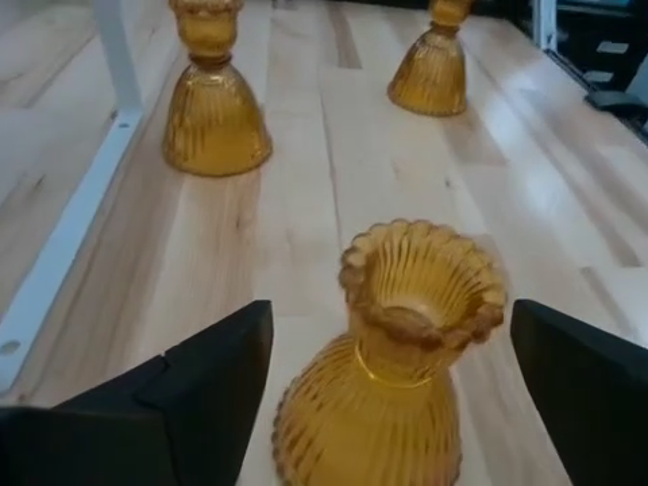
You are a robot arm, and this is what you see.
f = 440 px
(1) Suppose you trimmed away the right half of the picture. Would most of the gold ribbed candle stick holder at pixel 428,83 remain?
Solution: no
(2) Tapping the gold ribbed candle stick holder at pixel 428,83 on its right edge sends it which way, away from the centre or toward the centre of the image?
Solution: toward the centre
